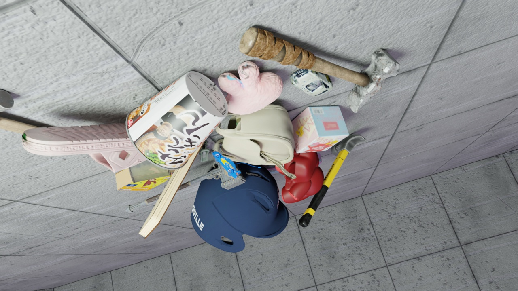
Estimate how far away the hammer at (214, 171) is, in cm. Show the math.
Edges: (127, 208), (245, 181)
Real size across the view ≈ 30.5 cm
Size in the image = √((245 - 127)² + (208 - 181)²) = 121 px
Focal length ≈ 370 px
Depth = focal length × real size / size in the image = 370 × 30.5 / 121 = 93.3 cm
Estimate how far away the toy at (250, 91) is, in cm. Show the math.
Edges: (227, 108), (281, 79)
Real size across the view ≈ 10.2 cm
Size in the image = √((281 - 227)² + (108 - 79)²) = 61 px
Depth = focal length × real size / size in the image = 370 × 10.2 / 61 = 61.9 cm
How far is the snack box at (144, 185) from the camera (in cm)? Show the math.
Edges: (115, 174), (170, 177)
Real size across the view ≈ 13.3 cm
Size in the image = √((170 - 115)² + (177 - 174)²) = 55 px
Depth = focal length × real size / size in the image = 370 × 13.3 / 55 = 89.5 cm
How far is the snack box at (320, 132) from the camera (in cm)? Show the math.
Edges: (293, 130), (348, 130)
Real size across the view ≈ 12.8 cm
Size in the image = 348 - 293 = 55 px
Depth = focal length × real size / size in the image = 370 × 12.8 / 55 = 86.1 cm
